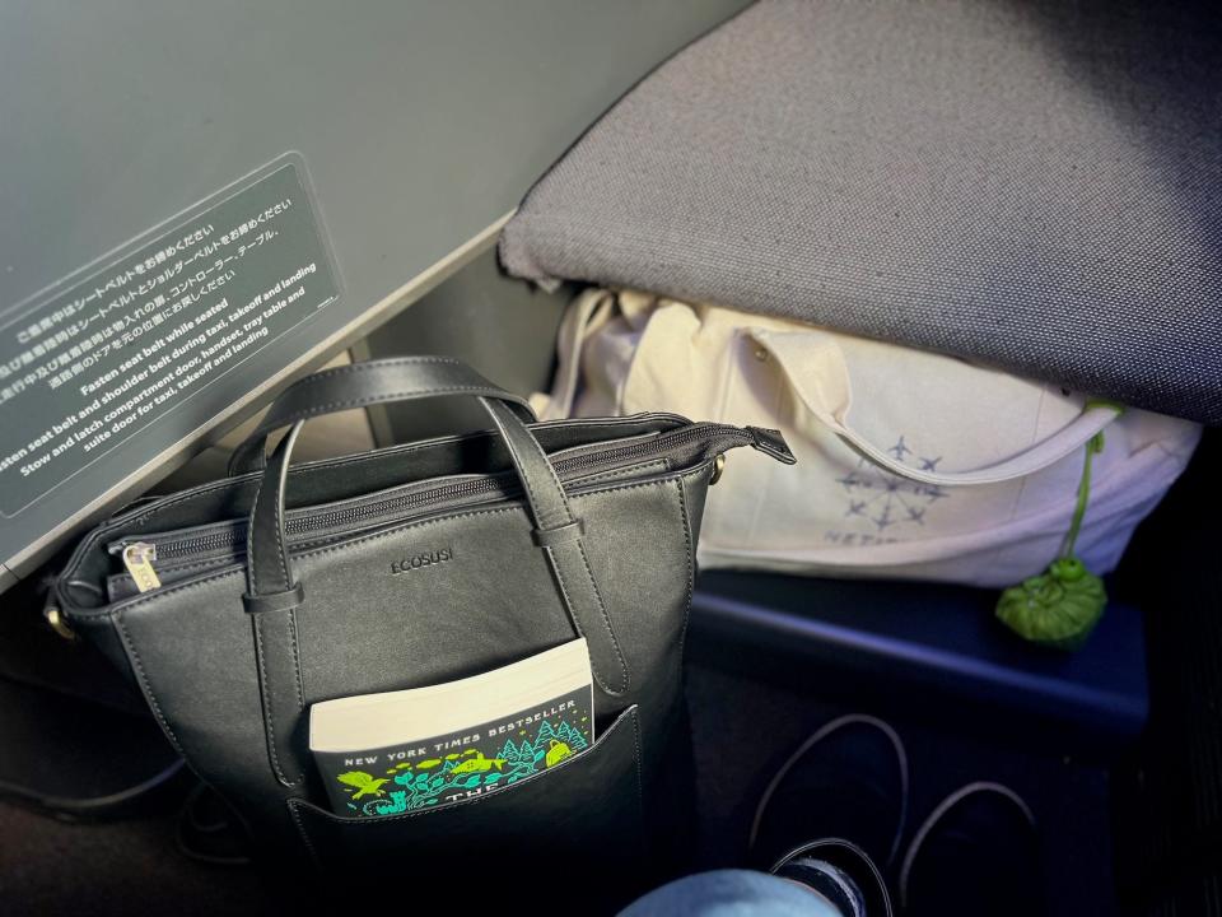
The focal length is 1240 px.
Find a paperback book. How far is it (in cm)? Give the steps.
Location: (455, 734)
Edges: (320, 769), (592, 698)
Apparent size = √((592 − 320)² + (769 − 698)²) = 281 px
Real size ≈ 13.8 cm
Distance = focal length × real size ÷ apparent size = 1240 × 13.8 ÷ 281 = 60.9 cm
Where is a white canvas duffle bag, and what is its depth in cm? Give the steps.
Location: (871, 442)
Edges: (560, 366), (1146, 513)
Apparent size = √((1146 − 560)² + (513 − 366)²) = 604 px
Real size ≈ 37.3 cm
Distance = focal length × real size ÷ apparent size = 1240 × 37.3 ÷ 604 = 76.6 cm
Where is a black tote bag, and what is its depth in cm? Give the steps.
Location: (413, 622)
Edges: (51, 601), (682, 622)
Apparent size = √((682 − 51)² + (622 − 601)²) = 631 px
Real size ≈ 30.9 cm
Distance = focal length × real size ÷ apparent size = 1240 × 30.9 ÷ 631 = 60.7 cm
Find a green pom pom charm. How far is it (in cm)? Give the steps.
Location: (1060, 586)
Edges: (1043, 642), (1101, 433)
Apparent size = √((1101 − 1043)² + (642 − 433)²) = 217 px
Real size ≈ 13.6 cm
Distance = focal length × real size ÷ apparent size = 1240 × 13.6 ÷ 217 = 77.7 cm
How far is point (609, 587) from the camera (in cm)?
62.1
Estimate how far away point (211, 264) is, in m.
0.609
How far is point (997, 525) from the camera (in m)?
0.781
